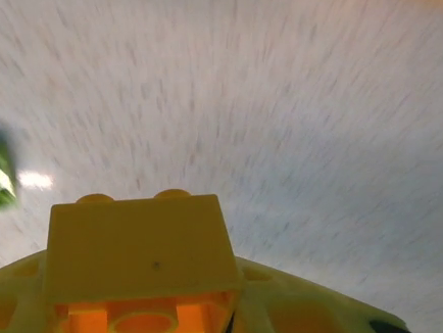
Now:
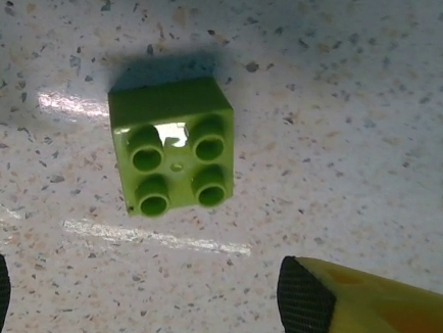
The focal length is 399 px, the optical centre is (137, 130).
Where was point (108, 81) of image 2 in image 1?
out of view
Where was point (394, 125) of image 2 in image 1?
[120, 162]
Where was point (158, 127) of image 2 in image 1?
out of view
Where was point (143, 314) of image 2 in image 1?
out of view
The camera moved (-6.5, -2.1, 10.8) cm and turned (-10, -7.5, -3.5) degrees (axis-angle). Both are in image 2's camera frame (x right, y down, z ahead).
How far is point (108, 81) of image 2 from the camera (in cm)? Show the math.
In image 1: out of view, so can't triangulate
Depth by eye ≈ 11.3 cm
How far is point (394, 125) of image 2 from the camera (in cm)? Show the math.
In image 1: (120, 162)
Lens distortion: small
With the camera's turn undone = (120, 162) rotated by (10, 7.5, 3.5) degrees = (173, 93)
Disparity in x = 173 − 394 = -221 px
Pixels from centre = 173 − 137 = 36 px
Depth = (focal length × move right − pixels from centre × move ahead) ÷ disparity = (399 × (-6.5) − 36 × 10.8) ÷ (-221) = (-2593.5 − 388.8) ÷ (-221) = -2982.3 ÷ (-221) = 13.5 cm
